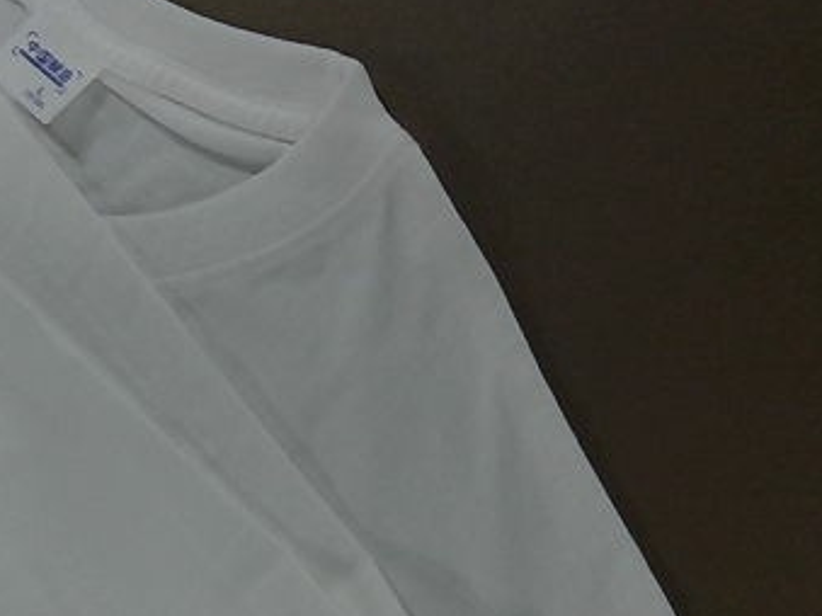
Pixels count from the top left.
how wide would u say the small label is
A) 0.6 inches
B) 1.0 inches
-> B
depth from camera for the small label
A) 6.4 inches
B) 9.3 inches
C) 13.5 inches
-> C
